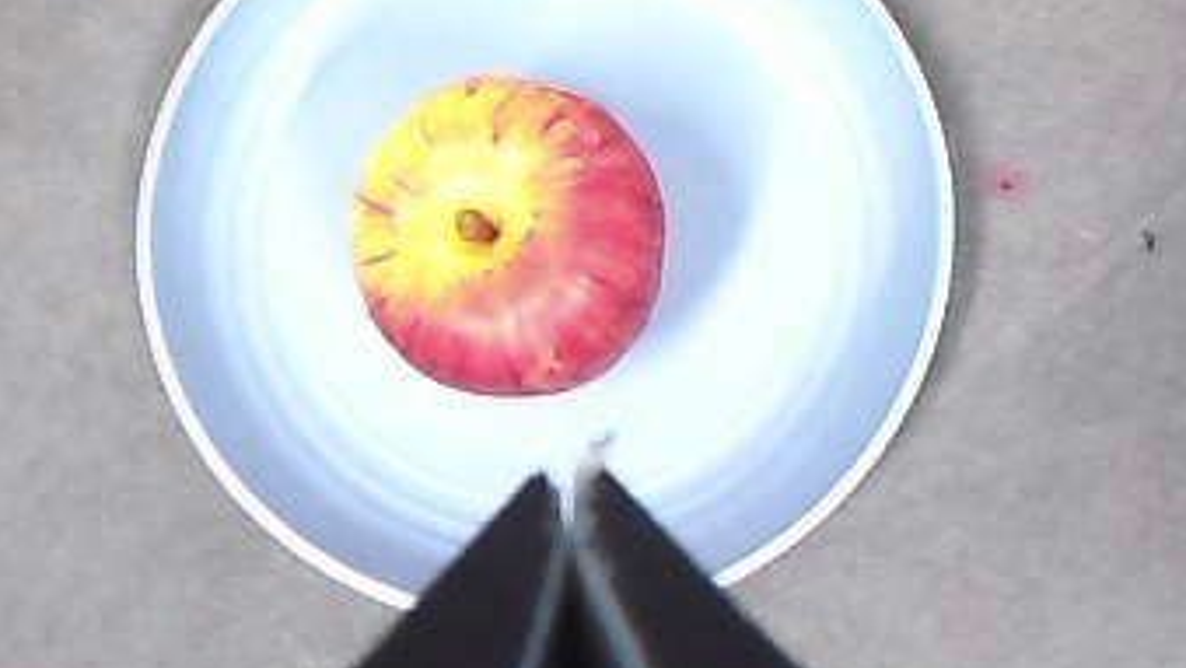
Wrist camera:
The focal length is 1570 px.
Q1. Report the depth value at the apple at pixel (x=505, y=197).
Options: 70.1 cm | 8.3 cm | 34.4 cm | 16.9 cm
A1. 34.4 cm

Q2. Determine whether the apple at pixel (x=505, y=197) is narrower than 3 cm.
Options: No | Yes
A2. No

